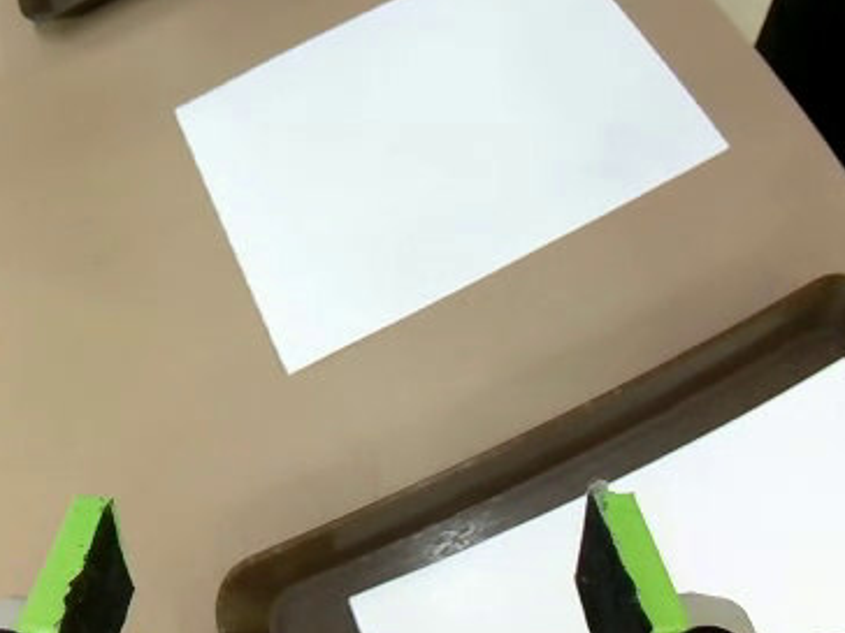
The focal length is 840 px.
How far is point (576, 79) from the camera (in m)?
0.505
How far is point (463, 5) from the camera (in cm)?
54.4
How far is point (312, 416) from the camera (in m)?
0.459
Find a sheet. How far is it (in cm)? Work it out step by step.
Pixel: (495, 107)
Edge pixels: (230, 242), (642, 37)
Apparent size = √((642 − 230)² + (242 − 37)²) = 460 px
Real size ≈ 29.5 cm
Depth = focal length × real size ÷ apparent size = 840 × 29.5 ÷ 460 = 53.9 cm
